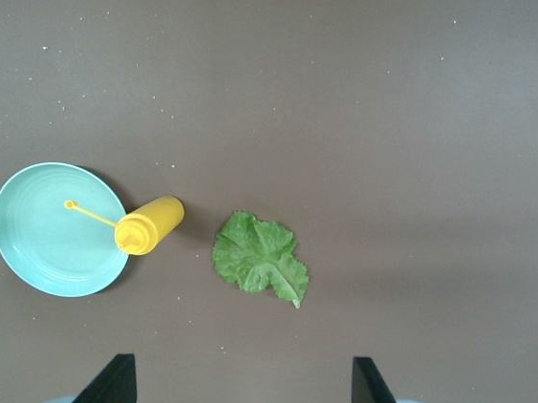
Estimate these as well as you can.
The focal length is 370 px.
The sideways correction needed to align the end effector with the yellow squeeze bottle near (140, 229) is 127 mm to the left.
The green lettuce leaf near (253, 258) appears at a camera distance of 548 mm.
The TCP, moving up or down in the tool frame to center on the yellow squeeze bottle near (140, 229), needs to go 34 mm up.
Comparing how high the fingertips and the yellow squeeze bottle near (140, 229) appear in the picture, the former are lower.
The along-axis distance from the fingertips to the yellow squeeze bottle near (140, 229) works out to 238 mm.
